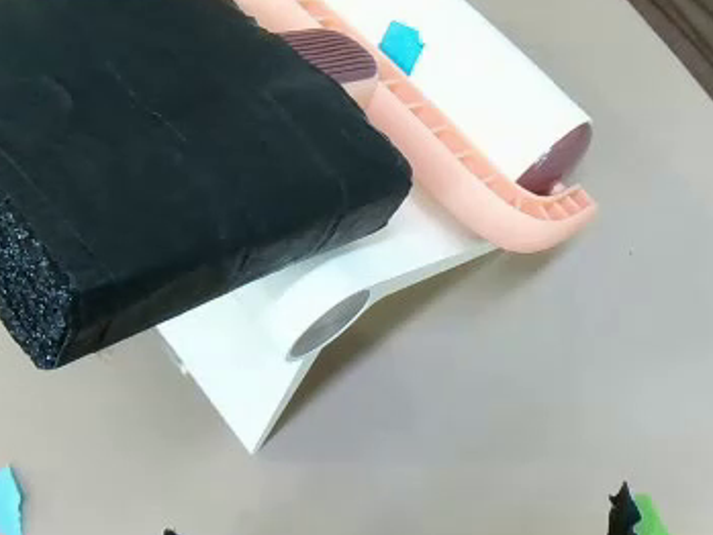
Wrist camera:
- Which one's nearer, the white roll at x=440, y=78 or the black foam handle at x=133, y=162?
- The black foam handle
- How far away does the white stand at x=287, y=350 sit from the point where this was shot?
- ~16.2 cm
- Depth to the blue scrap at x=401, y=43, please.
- ~20.0 cm
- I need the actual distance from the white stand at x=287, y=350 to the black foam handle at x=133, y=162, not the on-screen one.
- ~6.3 cm
